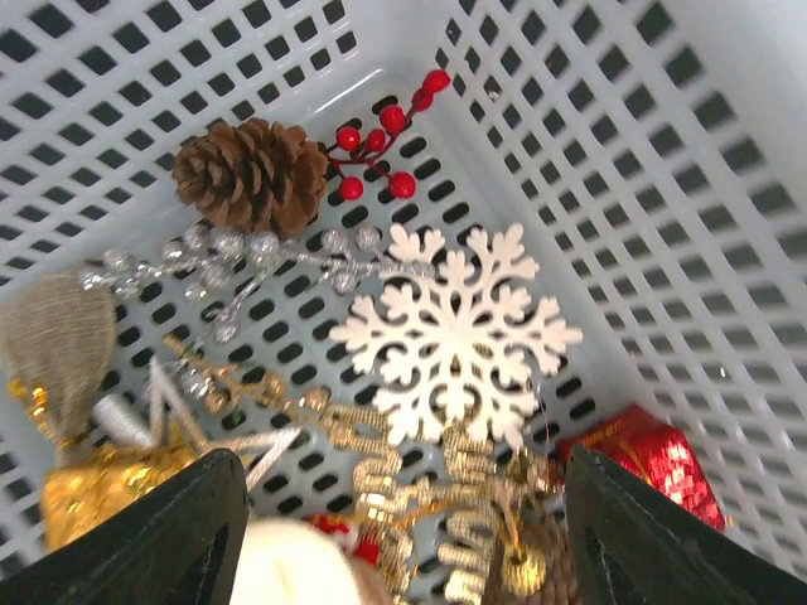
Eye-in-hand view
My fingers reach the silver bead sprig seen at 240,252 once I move 55 mm to the left, 18 mm up and 78 mm forward.
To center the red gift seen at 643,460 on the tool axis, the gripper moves 69 mm to the right and 32 mm down.
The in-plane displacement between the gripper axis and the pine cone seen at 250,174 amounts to 47 mm to the left and 44 mm up.
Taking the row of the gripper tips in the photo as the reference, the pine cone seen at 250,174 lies above it.
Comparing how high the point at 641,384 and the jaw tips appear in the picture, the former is higher.
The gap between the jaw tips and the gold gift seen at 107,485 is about 97 mm.
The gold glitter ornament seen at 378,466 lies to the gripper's left.
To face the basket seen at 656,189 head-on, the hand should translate 59 mm to the right and 46 mm up.
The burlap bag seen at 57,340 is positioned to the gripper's left.
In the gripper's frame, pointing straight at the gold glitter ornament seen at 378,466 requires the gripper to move down.
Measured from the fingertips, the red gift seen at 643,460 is 86 mm away.
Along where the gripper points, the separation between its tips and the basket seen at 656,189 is 47 mm.
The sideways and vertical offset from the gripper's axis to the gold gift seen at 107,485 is 86 mm to the left and 35 mm down.
